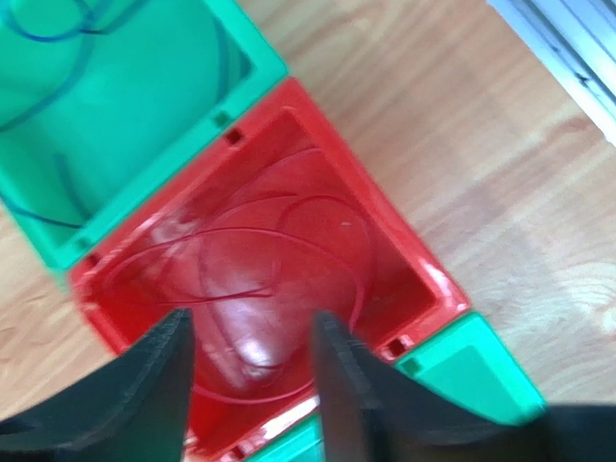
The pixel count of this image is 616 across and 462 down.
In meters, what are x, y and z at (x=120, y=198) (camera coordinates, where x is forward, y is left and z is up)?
(0.246, 0.086, 0.015)

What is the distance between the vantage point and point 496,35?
291 millimetres

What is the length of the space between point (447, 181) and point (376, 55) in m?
0.08

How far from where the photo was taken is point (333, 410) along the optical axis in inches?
4.04

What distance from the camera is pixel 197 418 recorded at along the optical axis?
11.68 inches

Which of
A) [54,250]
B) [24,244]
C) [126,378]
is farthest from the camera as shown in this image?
[24,244]

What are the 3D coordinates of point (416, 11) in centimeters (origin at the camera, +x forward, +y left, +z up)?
(29.6, -5.5, 11.3)

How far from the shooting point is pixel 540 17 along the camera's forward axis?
309mm

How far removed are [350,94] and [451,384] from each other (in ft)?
0.55

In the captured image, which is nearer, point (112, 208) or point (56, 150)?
point (112, 208)

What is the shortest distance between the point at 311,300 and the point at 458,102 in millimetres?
131

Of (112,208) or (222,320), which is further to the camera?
(222,320)

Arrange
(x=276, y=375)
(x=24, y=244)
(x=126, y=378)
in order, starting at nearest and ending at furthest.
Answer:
1. (x=126, y=378)
2. (x=276, y=375)
3. (x=24, y=244)

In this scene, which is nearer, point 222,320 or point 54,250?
point 54,250

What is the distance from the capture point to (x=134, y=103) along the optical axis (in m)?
0.32

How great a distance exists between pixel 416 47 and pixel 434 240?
0.10m

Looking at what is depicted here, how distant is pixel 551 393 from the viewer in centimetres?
30.0

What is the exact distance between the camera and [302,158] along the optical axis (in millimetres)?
304

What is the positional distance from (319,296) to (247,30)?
0.15 metres

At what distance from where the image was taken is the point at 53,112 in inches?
12.91

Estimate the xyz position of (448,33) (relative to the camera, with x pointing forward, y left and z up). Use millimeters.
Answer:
(294, -71, 100)

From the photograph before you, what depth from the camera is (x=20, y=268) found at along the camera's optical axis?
34.4 centimetres

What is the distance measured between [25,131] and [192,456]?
8.53 inches
